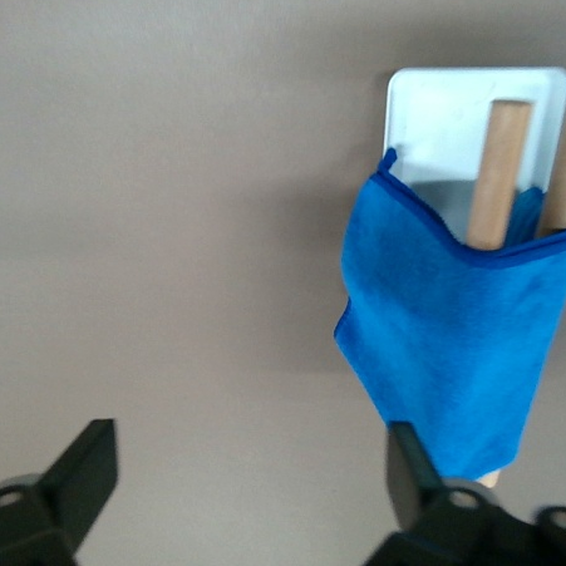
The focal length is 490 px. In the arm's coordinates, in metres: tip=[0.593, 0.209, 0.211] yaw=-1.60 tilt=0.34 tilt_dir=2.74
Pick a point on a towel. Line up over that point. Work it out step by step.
Towel: at (447, 326)
Where the gripper would land: (304, 240)
Offset right in the picture ~ 0.080 m
Offset up in the picture ~ 0.002 m
Picture right, in the arm's axes = (cos(yaw), sin(yaw)) = (cos(-1.60), sin(-1.60)) = (-0.029, -1.000)
Picture up, in the arm's axes = (-sin(yaw), cos(yaw)) = (1.000, -0.029)
Move = offset right * picture right + offset up * picture up = 0.080 * (-0.029, -1.000) + 0.002 * (1.000, -0.029) = (0.000, -0.080) m
Target = tip + move = (0.593, 0.209) + (0.000, -0.080) = (0.593, 0.129) m
Distance to move = sqrt(0.000**2 + (-0.080)**2) = 0.080 m
Lined up before the move (within 0.02 m)? 0.080 >= 0.02, so no
